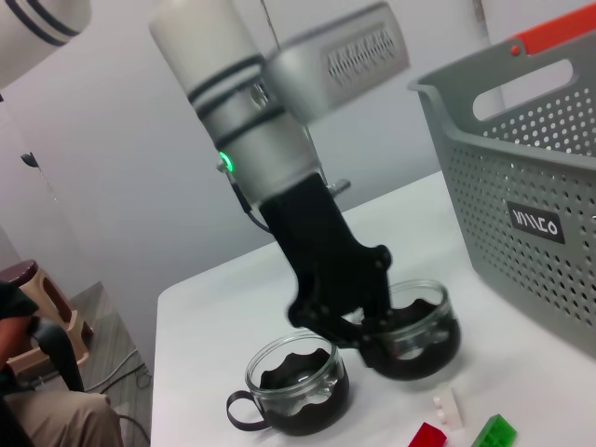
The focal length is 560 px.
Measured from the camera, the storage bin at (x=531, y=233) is 392 mm away.
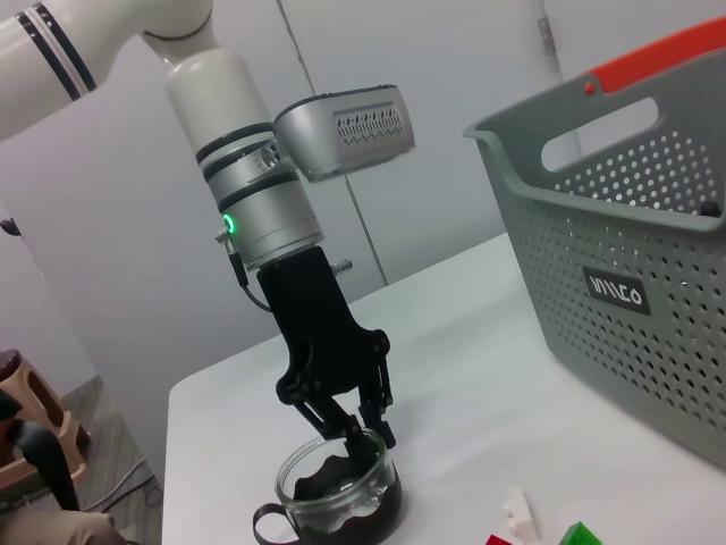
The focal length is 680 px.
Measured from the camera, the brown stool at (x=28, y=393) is 2227 mm away.
